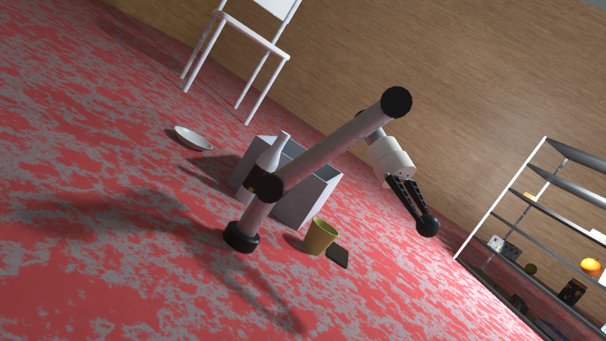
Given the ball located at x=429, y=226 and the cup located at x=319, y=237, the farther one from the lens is the cup.
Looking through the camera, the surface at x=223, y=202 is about 42.9 in away.
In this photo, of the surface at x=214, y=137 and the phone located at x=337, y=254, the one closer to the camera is the phone located at x=337, y=254.
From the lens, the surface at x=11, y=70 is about 41.9 in away.
